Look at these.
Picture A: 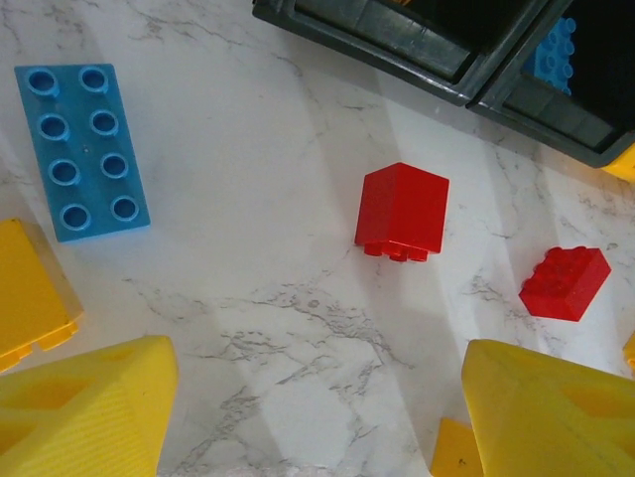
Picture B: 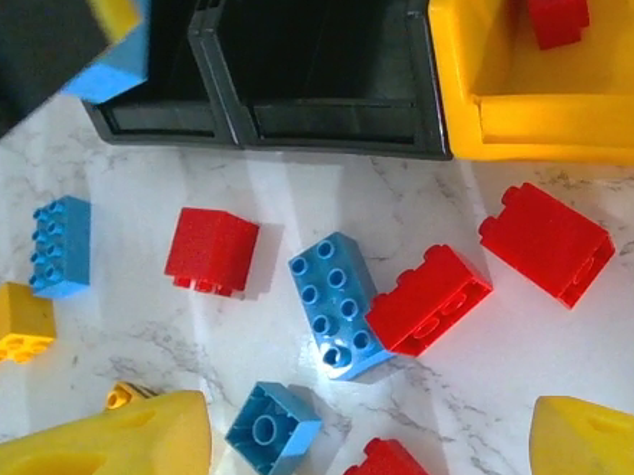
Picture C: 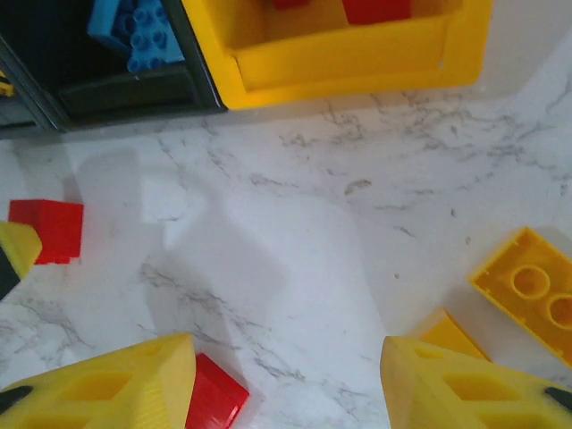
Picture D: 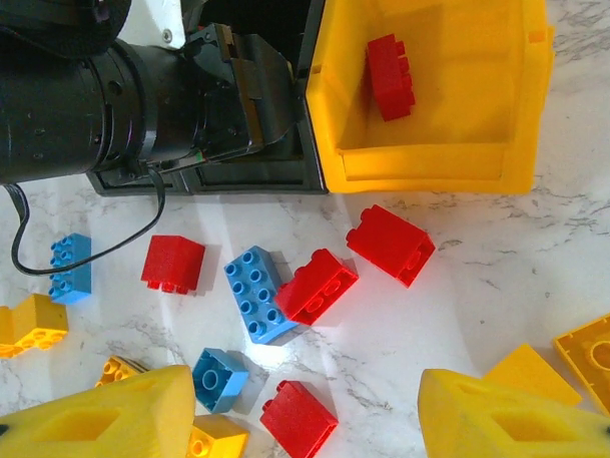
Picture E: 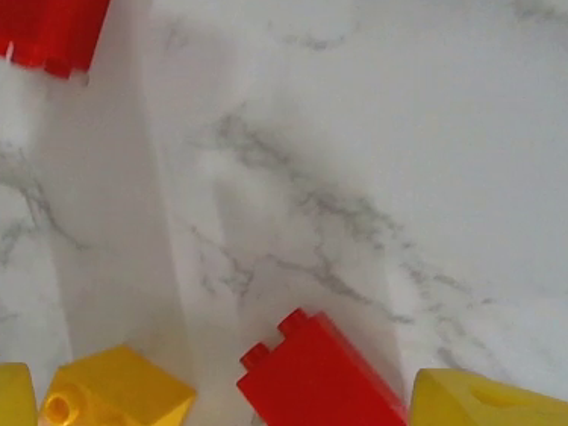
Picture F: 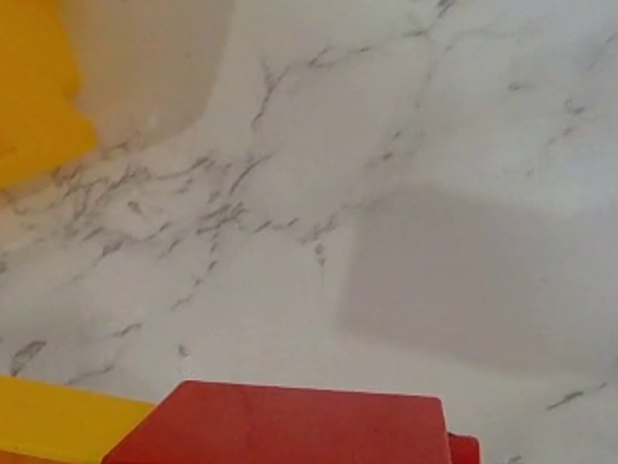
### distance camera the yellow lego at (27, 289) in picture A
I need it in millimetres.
approximately 121 millimetres

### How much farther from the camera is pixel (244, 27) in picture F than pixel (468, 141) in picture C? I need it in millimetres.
28 millimetres

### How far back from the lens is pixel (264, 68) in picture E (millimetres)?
approximately 194 millimetres

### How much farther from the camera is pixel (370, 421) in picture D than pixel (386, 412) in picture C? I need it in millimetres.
62 millimetres

